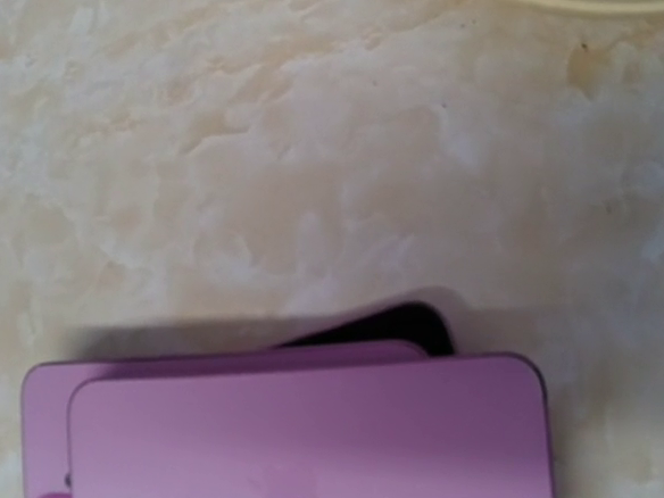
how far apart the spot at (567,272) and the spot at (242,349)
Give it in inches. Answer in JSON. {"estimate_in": 4}
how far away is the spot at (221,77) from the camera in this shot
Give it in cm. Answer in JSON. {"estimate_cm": 22}
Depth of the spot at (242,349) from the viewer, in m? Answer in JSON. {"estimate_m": 0.20}
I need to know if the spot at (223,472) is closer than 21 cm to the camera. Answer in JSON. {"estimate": true}
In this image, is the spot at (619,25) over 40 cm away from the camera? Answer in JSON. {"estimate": false}
